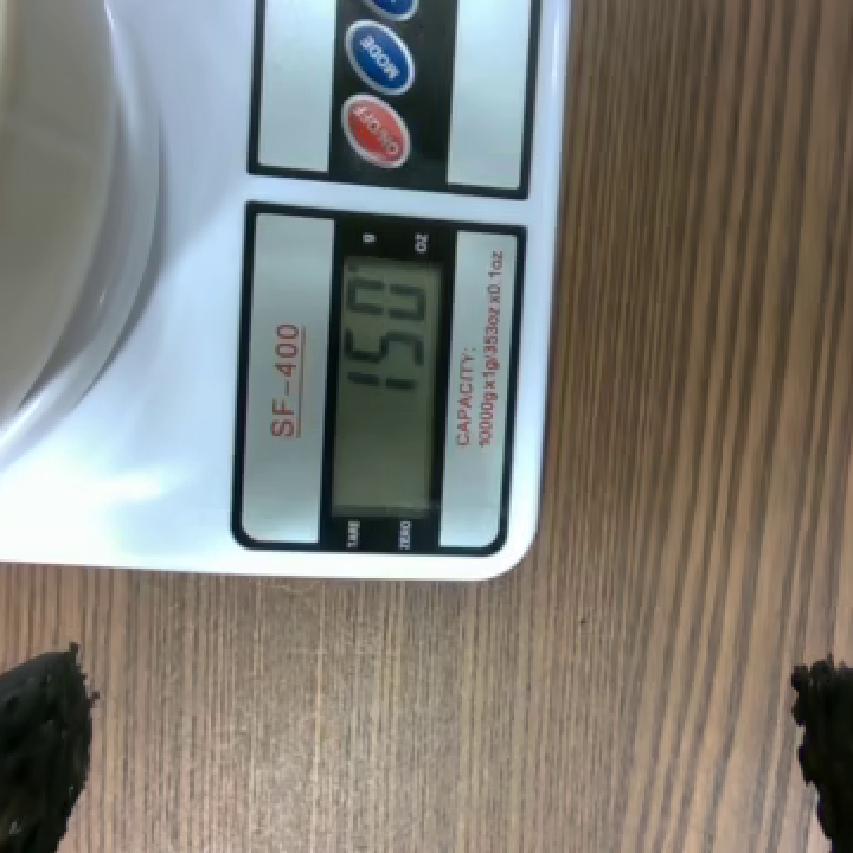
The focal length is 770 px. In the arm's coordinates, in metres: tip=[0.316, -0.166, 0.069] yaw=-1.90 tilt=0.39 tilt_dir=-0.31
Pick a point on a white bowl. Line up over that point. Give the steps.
White bowl: at (22, 221)
Going straight down, the gripper lands at: (463, 571)
Offset right in the picture ~ -0.046 m
Offset up in the picture ~ 0.056 m
Picture right, in the arm's axes = (cos(yaw), sin(yaw)) = (cos(-1.90), sin(-1.90)) = (-0.323, -0.946)
Picture up, in the arm's axes = (-sin(yaw), cos(yaw)) = (0.946, -0.323)
Move = offset right * picture right + offset up * picture up = -0.046 * (-0.323, -0.946) + 0.056 * (0.946, -0.323) = (0.068, 0.025) m
Target = tip + move = (0.316, -0.166) + (0.068, 0.025) = (0.384, -0.141) m
Length of the move = sqrt(0.068**2 + 0.025**2) = 0.072 m
Lined up before moving (within 0.02 m)? 0.072 >= 0.02, so no
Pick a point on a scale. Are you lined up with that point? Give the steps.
Scale: at (290, 434)
Going straight down, the gripper lands at: (463, 571)
Offset right in the picture ~ -0.034 m
Offset up in the picture ~ 0.029 m
Picture right, in the arm's axes = (cos(yaw), sin(yaw)) = (cos(-1.90), sin(-1.90)) = (-0.323, -0.946)
Picture up, in the arm's axes = (-sin(yaw), cos(yaw)) = (0.946, -0.323)
Move = offset right * picture right + offset up * picture up = -0.034 * (-0.323, -0.946) + 0.029 * (0.946, -0.323) = (0.038, 0.023) m
Target = tip + move = (0.316, -0.166) + (0.038, 0.023) = (0.354, -0.143) m
Length of the move = sqrt(0.038**2 + 0.023**2) = 0.044 m
Lined up (within 0.02 m)? 0.044 >= 0.02, so no
